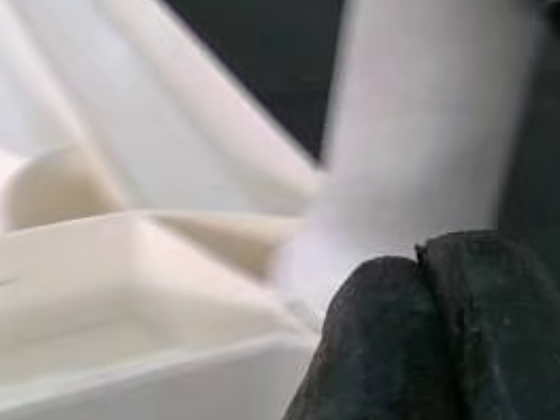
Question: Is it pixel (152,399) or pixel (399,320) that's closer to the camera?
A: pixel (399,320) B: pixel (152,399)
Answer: A

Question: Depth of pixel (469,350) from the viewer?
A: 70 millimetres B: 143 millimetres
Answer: A

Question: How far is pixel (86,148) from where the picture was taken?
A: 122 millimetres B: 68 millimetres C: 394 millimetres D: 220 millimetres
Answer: D

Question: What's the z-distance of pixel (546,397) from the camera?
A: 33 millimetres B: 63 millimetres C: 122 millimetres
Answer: B

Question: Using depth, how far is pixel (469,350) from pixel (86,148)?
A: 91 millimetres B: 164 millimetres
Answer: B

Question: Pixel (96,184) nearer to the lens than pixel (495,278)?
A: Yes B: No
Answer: B

